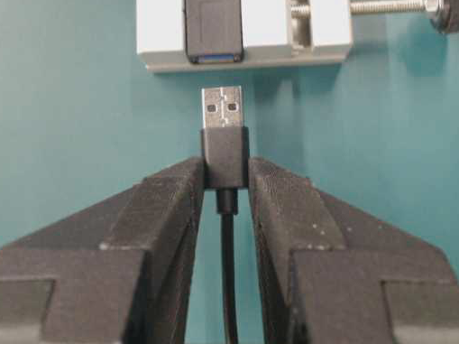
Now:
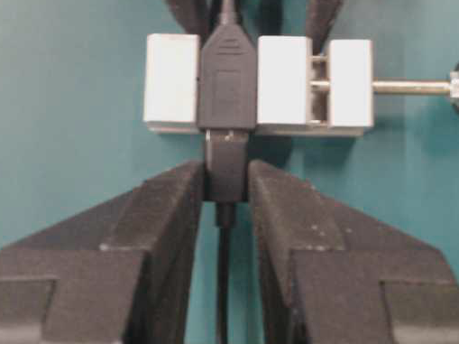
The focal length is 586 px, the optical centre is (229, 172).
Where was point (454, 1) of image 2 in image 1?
out of view
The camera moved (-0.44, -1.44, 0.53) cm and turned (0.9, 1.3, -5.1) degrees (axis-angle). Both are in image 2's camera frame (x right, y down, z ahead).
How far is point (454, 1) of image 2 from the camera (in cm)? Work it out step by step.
Same point in image 1: out of view, so can't triangulate
Depth by eye ~ 14.8 cm
